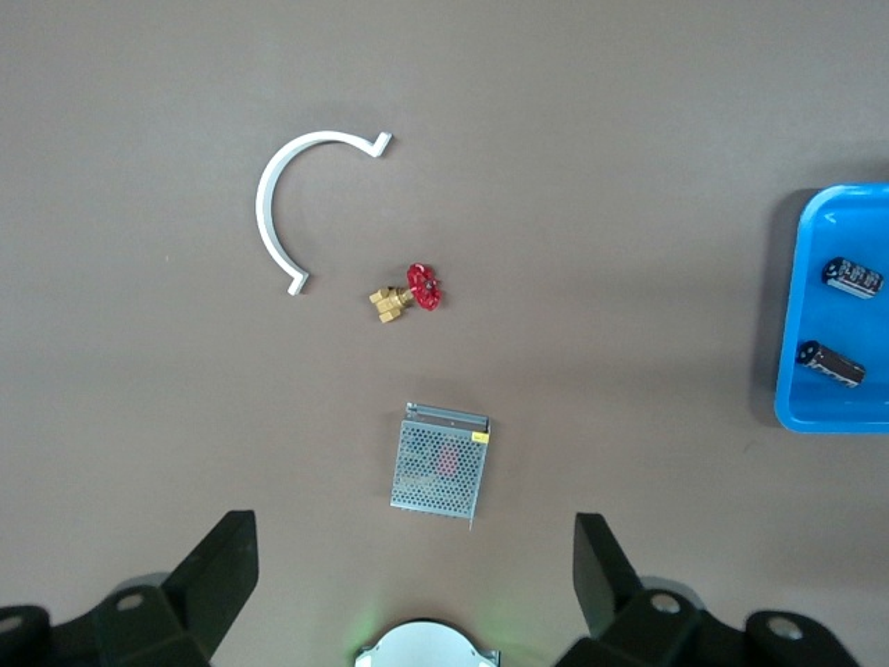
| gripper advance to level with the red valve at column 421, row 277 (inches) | 16.1 |
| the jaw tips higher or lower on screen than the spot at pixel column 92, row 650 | higher |
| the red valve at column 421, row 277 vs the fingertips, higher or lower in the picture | higher |
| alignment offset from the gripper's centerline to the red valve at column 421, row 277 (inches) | left 0.8, up 3.6 |
